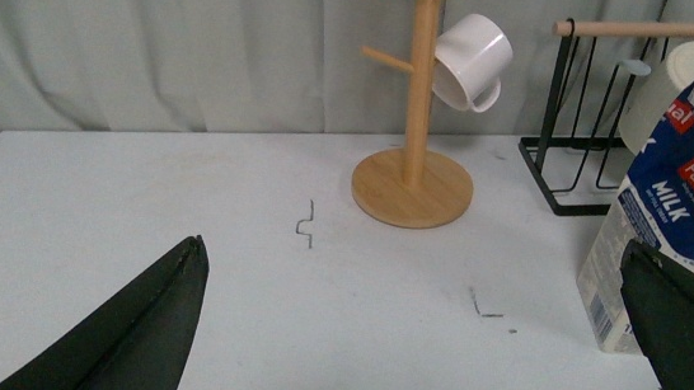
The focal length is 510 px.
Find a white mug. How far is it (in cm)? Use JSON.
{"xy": [473, 51], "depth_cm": 44.9}
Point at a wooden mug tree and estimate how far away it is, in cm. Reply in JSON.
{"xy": [413, 187], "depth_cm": 50.9}
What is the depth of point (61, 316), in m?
0.387
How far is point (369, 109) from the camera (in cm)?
58.9
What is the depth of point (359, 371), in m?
0.350
